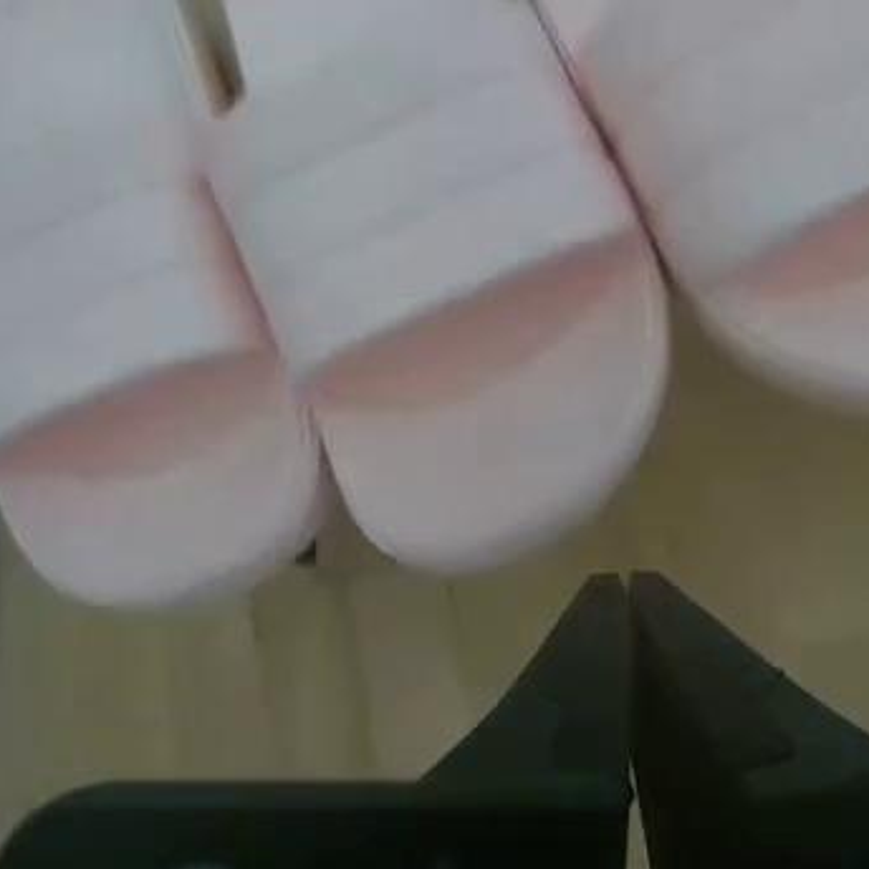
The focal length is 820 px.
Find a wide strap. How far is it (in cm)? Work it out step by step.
Position in the image: (415, 178)
Endpoints: (240, 244), (571, 91)
Span in pixels = sqrt((571 - 240)^2 + (244 - 91)^2) = 365 px
True span ≈ 8.9 cm
Depth = focal length * true span / span in pixels = 820 * 8.9 / 365 = 20.0 cm
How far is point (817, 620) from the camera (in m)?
0.329
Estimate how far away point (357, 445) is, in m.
0.208
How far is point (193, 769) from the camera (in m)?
0.372
